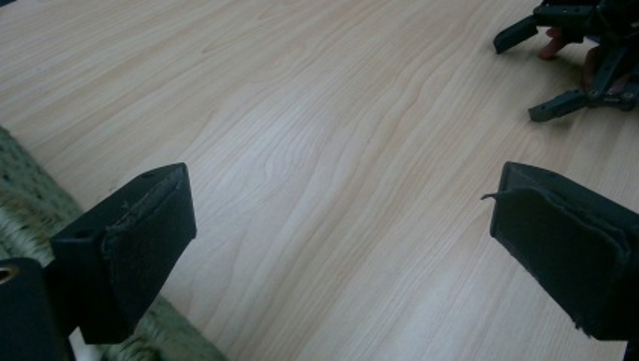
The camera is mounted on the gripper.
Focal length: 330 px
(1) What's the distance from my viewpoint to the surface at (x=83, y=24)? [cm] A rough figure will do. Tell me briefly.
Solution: The camera is separated from the surface at (x=83, y=24) by 32 cm.
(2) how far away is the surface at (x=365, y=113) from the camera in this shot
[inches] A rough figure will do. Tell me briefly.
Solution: In camera coordinates, the surface at (x=365, y=113) has a depth of 12 in.
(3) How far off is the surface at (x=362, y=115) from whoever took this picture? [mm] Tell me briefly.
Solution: From where the picture was taken, the surface at (x=362, y=115) is about 302 mm away.
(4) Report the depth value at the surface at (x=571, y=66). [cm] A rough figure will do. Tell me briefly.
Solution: The z-distance from the camera to the surface at (x=571, y=66) is 37 cm.
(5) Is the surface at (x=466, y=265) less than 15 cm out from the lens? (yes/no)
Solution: No.
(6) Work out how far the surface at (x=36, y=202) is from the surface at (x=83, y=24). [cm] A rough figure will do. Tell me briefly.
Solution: The surface at (x=36, y=202) and the surface at (x=83, y=24) sit about 24 cm from each other.
